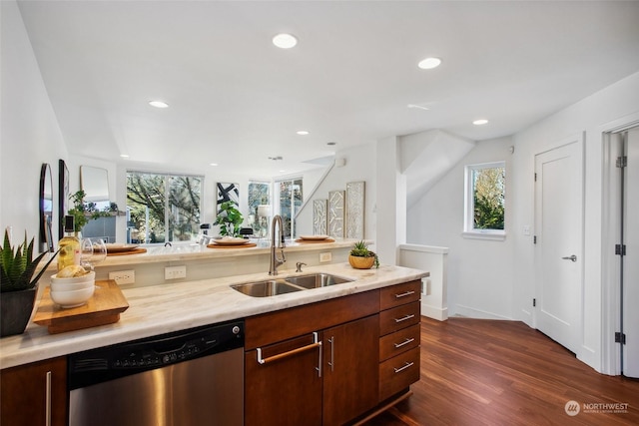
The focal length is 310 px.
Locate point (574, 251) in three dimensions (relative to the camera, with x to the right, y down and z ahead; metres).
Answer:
(2.49, 0.38, 3.00)

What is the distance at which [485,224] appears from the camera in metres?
4.56

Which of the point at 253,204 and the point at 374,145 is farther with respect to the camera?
the point at 253,204

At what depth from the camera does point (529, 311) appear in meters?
3.71

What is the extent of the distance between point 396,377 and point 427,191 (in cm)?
363

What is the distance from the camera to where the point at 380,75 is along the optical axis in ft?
7.66

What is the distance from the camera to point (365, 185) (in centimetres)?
471

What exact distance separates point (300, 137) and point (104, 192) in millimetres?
4439

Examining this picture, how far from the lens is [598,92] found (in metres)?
2.64

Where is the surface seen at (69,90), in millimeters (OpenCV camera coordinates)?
(-2146, -1054, 2629)

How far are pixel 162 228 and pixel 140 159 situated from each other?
6.07 ft

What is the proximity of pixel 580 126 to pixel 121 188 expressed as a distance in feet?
25.2

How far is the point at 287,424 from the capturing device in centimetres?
156

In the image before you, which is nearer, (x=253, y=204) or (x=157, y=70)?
(x=157, y=70)

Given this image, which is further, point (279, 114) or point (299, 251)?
point (279, 114)

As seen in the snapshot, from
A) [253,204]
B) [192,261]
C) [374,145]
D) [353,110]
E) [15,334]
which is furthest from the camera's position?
[253,204]

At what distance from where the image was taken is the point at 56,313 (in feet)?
3.59

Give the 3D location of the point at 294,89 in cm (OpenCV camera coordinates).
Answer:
(-22, -105, 261)

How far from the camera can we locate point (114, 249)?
69.7 inches

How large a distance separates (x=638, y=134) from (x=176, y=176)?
7.80 metres

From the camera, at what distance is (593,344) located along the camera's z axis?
8.76ft

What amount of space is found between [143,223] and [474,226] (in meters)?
6.80

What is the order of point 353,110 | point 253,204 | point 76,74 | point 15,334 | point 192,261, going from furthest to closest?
point 253,204
point 353,110
point 76,74
point 192,261
point 15,334
